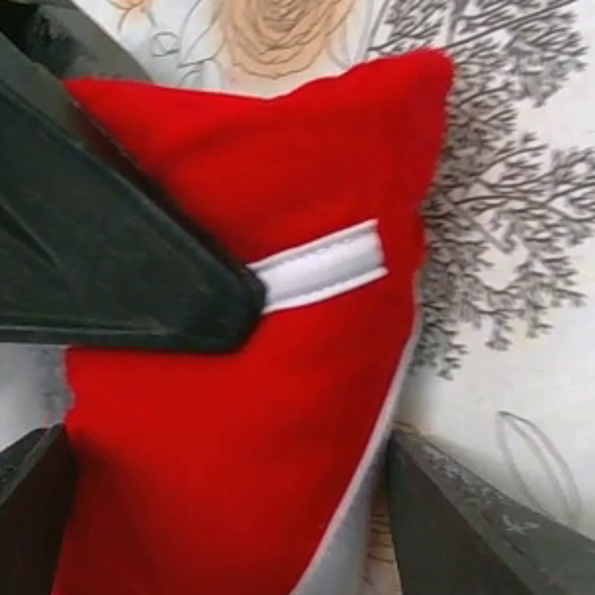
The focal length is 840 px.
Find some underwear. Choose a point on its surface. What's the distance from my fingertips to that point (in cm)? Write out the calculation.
Where the fingertips would meet: at (226, 453), depth ≈ 14.9 cm
Underwear: at (228, 457), depth ≈ 13.6 cm
Forward = object depth − fingertip depth = 13.6 − 14.9 = -1.3 cm
Right of the fingertips ≈ 0.0 cm
Down from the fingertips ≈ -0.1 cm
Distance = √(forward² + right² + down²) = √((-1.3)² + 0.0² + (-0.1)²) = 1.3 cm
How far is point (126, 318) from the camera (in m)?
0.137
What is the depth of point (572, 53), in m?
0.132
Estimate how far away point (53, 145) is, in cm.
13.2
